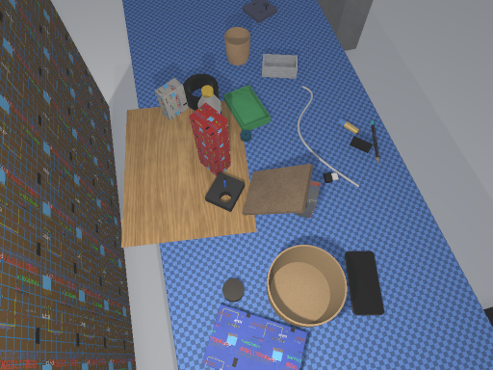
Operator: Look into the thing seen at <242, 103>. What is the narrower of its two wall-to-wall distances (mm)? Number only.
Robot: 88
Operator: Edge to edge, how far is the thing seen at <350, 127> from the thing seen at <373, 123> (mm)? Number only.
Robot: 39
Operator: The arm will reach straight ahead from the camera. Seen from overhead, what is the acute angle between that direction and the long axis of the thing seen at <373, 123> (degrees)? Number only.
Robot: 2
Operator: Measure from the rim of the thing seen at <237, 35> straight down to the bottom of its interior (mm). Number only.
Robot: 82
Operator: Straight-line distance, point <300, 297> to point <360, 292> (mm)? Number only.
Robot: 144
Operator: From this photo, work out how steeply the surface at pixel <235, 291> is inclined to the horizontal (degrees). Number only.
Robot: 0
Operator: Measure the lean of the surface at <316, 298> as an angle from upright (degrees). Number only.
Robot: 90
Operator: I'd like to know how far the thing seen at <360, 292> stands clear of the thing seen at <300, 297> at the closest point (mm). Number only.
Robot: 43
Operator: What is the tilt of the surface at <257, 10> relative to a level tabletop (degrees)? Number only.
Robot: 1
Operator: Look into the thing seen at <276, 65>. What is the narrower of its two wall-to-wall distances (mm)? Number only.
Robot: 48
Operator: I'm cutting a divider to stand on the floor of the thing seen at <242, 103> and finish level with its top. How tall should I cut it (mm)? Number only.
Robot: 26
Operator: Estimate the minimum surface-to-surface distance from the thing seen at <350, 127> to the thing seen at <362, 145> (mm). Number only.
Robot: 15
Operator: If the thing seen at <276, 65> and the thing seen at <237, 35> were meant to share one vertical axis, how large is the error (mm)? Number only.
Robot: 151
